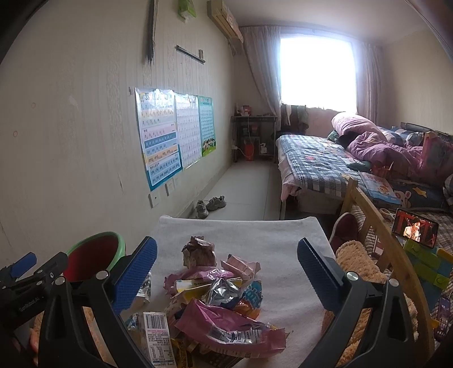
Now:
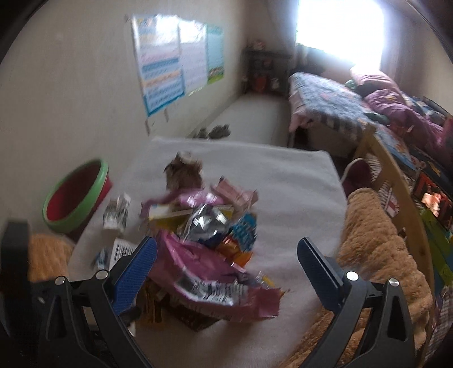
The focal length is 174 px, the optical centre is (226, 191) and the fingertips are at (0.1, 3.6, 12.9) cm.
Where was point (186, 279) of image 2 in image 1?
[215, 330]
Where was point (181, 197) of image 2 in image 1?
[201, 274]
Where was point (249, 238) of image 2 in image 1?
[257, 299]
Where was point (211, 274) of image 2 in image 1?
[232, 326]
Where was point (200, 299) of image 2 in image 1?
[227, 342]
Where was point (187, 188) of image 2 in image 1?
[203, 265]
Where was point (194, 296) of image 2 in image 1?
[222, 341]
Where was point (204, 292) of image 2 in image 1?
[229, 338]
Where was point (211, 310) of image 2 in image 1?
[235, 350]
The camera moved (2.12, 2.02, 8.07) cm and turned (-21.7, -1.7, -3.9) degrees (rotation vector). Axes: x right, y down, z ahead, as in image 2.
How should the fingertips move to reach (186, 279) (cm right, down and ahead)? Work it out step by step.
Match in image 1: (215, 330)
Lens distortion: too large to triangulate
Depth by eye ≈ 15.5 cm
Right of the camera ≈ -4.1 cm
Down from the camera ≈ 8.8 cm
From the fingertips = (right, down, depth) − fingertips = (-4.1, 8.8, 15.5) − (0.1, 3.6, 12.9) = (-4.2, 5.2, 2.6) cm
Between the fingers? no
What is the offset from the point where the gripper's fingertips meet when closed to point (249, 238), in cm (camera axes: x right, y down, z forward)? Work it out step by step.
Match in image 1: (257, 299)
Lens distortion: too large to triangulate
Depth by eye ≈ 21.4 cm
Right of the camera ≈ 2.9 cm
Down from the camera ≈ 6.0 cm
From the fingertips = (right, down, depth) − fingertips = (2.9, 6.0, 21.4) − (0.1, 3.6, 12.9) = (2.8, 2.4, 8.5) cm
Between the fingers? no
